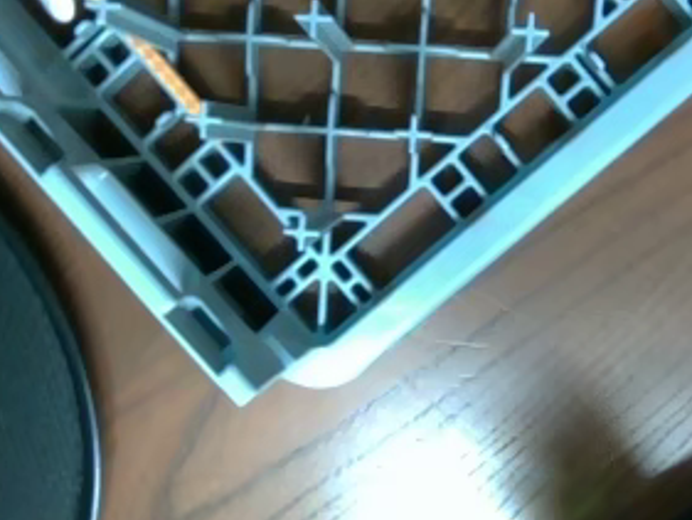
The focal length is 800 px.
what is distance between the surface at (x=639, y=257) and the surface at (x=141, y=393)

That's roughly 251 mm.

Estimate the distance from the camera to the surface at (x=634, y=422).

381 mm or so.

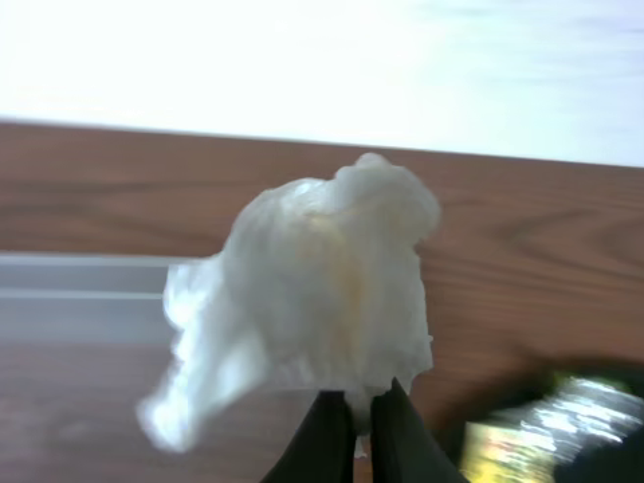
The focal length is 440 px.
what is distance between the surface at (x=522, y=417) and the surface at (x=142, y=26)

That's roughly 413 mm.

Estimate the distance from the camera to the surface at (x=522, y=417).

260 mm or so.

